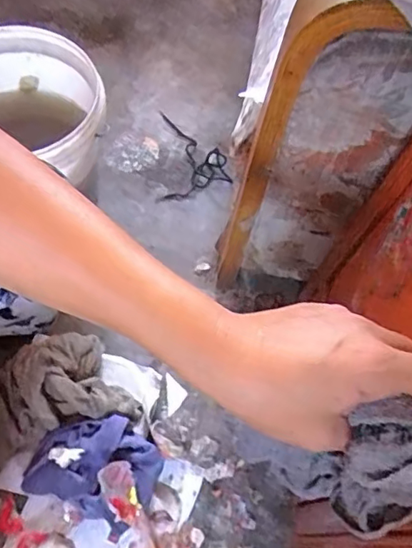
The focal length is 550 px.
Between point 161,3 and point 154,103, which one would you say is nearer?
point 154,103

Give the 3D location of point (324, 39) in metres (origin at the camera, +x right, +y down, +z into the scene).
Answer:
(0.102, -0.202, 0.462)

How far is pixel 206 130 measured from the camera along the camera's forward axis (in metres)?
1.03

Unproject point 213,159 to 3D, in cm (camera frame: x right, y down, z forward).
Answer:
(1.4, -21.1, 99.1)

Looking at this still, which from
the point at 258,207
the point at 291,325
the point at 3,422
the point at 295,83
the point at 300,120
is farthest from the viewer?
the point at 3,422

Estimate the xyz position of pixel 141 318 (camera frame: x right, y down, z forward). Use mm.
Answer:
(-36, 24, 308)

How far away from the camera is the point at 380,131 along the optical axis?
54.5cm

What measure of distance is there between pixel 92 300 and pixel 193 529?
53.8 cm

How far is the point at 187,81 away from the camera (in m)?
1.11

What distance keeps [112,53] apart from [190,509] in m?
0.86

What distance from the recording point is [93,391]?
0.75 m

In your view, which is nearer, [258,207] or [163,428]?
[258,207]

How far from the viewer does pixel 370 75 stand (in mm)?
492

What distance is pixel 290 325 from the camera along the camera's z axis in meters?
0.32

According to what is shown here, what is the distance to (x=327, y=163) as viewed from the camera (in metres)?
0.60

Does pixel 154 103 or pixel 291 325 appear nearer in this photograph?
pixel 291 325

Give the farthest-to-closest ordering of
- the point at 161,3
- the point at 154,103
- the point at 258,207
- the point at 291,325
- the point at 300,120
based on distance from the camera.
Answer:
the point at 161,3
the point at 154,103
the point at 258,207
the point at 300,120
the point at 291,325

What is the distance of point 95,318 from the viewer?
32.2 cm

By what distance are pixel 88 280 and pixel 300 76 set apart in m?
0.30

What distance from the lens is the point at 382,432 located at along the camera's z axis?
0.992ft

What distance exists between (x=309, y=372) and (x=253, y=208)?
0.42 m

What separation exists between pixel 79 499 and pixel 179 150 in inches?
23.85

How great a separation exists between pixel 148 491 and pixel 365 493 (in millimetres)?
476
